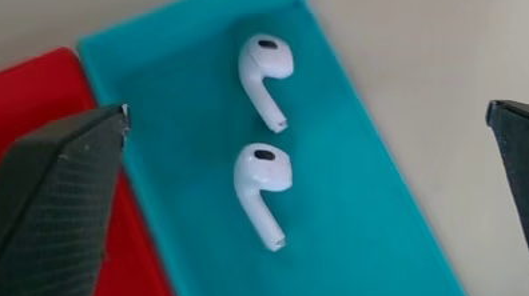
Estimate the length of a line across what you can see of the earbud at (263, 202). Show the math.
Physical size ~ 3.2 cm
Edge pixels: (263, 144), (263, 242)
Apparent size = 242 - 144 = 98 px
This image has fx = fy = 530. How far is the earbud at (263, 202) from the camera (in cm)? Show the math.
Depth = focal length * physical size / apparent size = 530 * 3.2 / 98 = 17.3 cm
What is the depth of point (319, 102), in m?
0.199
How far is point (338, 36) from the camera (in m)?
0.210
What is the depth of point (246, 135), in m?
0.192
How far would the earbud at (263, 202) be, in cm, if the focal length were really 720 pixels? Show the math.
Depth = focal length * physical size / apparent size = 720 * 3.2 / 98 = 23.5 cm
